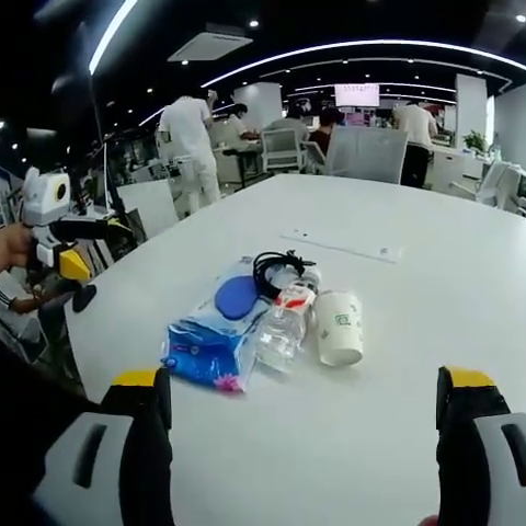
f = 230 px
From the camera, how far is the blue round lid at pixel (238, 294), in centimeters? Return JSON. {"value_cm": 40.3}
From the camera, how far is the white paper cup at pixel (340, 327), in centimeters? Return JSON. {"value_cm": 27.0}
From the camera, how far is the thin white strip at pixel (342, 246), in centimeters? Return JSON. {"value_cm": 53.1}
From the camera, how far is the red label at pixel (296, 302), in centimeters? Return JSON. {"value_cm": 31.6}
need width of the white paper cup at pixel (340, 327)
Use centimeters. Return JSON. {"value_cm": 5.7}
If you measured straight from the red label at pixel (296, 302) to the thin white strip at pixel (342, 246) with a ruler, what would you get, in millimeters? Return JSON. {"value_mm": 260}
